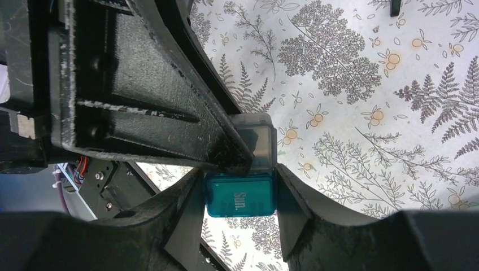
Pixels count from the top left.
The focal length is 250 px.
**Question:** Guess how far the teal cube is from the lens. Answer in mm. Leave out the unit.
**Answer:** 125

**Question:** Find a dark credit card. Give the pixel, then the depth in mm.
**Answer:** No dark credit card in this image.

